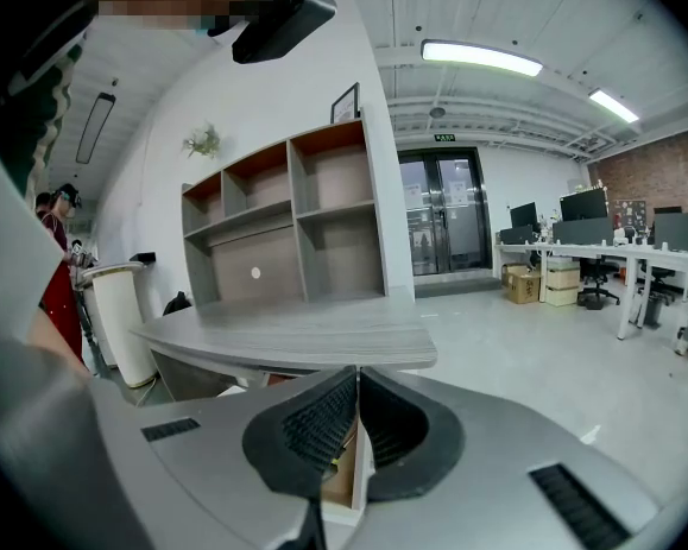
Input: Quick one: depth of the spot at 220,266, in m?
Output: Estimated at 0.825 m.
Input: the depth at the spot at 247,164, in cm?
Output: Estimated at 61.3 cm.
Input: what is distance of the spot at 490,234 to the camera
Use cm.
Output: It's about 272.4 cm away.
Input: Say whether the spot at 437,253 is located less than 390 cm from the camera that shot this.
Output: Yes.
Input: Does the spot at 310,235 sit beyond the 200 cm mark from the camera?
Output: No.
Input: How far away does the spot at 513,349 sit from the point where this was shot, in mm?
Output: Around 1050 mm.
